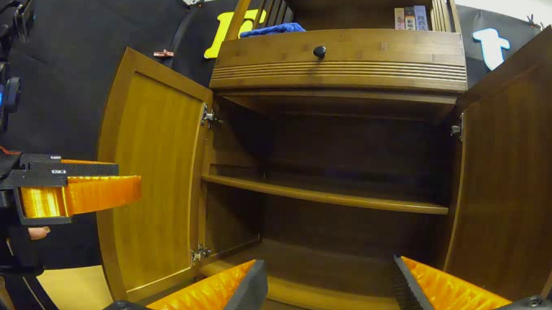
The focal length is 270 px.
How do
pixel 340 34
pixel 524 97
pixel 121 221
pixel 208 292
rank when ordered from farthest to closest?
pixel 340 34 > pixel 121 221 > pixel 524 97 > pixel 208 292

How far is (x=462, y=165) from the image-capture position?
1.126ft

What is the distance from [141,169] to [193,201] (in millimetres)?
179

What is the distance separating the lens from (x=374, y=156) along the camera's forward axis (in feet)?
2.520

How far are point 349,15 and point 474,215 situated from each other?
934 mm

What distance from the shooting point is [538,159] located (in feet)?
0.468

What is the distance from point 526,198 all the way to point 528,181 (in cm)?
1.8

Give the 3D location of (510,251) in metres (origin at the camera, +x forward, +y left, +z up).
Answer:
(0.166, -0.229, -0.118)

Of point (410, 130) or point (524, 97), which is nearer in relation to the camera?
point (524, 97)

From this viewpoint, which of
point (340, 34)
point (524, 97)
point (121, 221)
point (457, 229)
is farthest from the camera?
point (340, 34)

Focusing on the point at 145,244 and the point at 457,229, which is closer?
the point at 457,229

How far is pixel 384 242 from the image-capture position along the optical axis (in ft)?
2.415

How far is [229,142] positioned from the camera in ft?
2.253

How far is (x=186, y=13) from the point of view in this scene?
1.233m

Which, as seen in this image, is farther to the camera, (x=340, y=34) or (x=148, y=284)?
(x=340, y=34)

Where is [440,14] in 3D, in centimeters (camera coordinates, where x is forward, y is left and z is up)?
(50.8, -42.9, 44.4)

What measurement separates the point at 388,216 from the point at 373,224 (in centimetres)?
5.7

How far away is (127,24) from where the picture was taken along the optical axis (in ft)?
2.963

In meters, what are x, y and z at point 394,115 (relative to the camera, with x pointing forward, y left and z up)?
(0.589, -0.289, 0.110)

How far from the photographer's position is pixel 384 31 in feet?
1.448

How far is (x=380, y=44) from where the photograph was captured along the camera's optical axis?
0.440 m

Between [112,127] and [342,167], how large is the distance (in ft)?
2.171

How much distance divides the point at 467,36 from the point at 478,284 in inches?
44.28
